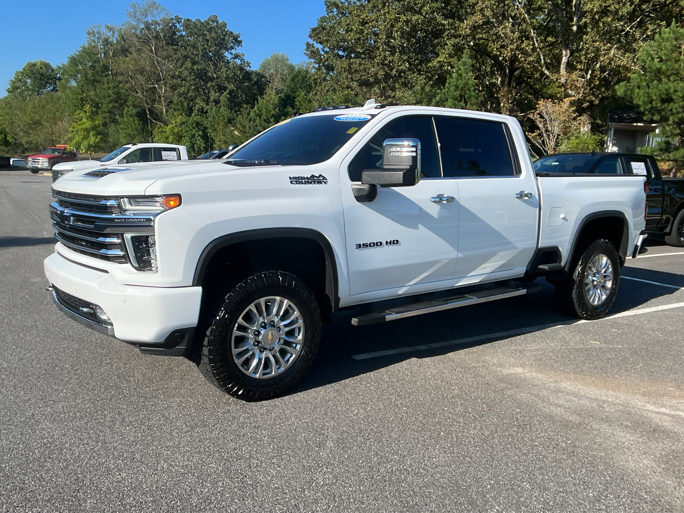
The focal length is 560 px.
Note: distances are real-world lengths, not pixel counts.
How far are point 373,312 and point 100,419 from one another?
204 centimetres

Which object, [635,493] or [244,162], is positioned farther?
[244,162]

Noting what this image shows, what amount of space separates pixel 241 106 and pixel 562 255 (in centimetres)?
6936

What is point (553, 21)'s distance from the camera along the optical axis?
92.4ft

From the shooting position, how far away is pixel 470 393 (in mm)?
4105

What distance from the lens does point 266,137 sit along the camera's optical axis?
17.0ft

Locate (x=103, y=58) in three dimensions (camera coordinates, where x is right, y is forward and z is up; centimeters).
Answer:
(-3093, 7312, 2561)

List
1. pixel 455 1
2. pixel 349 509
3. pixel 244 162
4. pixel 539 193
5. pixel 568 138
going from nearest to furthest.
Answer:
pixel 349 509 → pixel 244 162 → pixel 539 193 → pixel 568 138 → pixel 455 1

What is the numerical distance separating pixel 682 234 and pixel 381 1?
2431 cm

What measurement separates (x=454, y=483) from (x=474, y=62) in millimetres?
31127

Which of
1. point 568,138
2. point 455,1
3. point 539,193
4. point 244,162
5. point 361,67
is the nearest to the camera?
point 244,162

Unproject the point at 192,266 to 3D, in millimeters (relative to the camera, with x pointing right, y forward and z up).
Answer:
(-912, 3447, -64)

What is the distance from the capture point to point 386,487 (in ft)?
9.60

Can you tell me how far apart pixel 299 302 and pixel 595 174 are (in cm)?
388

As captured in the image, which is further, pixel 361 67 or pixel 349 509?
pixel 361 67

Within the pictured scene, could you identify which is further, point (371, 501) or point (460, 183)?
point (460, 183)

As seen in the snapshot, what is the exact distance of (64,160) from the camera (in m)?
39.5

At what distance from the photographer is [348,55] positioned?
38.3m

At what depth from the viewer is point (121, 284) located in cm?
346

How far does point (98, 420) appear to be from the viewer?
355 centimetres

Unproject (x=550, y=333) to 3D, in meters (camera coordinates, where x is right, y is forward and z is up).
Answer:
(2.08, 5.64, -0.77)

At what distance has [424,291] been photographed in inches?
186

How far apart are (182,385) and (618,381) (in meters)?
3.36
